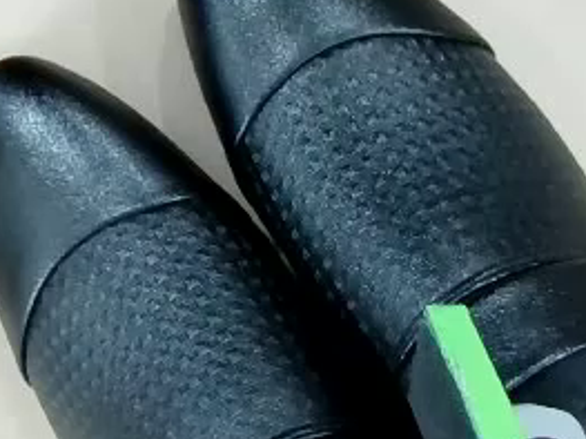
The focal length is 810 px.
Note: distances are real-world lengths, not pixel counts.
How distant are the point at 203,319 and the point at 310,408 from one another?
35 millimetres

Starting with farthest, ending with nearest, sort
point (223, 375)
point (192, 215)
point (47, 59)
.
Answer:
point (47, 59)
point (192, 215)
point (223, 375)

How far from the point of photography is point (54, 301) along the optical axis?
209mm

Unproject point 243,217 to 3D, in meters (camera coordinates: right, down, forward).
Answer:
(-0.013, -0.001, 0.222)

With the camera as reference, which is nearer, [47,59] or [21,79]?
[21,79]

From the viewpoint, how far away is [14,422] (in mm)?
254

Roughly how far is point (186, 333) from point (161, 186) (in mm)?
43

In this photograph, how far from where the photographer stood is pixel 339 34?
209 millimetres

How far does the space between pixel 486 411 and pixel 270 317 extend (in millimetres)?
89

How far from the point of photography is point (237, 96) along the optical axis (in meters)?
0.214

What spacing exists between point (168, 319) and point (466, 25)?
0.120m

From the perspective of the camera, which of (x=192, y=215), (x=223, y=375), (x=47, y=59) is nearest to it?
(x=223, y=375)

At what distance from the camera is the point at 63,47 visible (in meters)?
0.253

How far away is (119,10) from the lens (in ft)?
0.830

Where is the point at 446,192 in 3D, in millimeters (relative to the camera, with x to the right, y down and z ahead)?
(37, -6, 193)

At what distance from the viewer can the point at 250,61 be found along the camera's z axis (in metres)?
0.211

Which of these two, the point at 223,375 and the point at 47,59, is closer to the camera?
the point at 223,375

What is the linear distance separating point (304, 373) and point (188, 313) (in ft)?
0.105

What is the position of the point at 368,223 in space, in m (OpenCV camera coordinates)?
(0.018, 0.001, 0.193)

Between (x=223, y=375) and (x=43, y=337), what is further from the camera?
(x=43, y=337)

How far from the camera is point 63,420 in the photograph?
212 mm

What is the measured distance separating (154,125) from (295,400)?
0.094 meters

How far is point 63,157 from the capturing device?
212mm
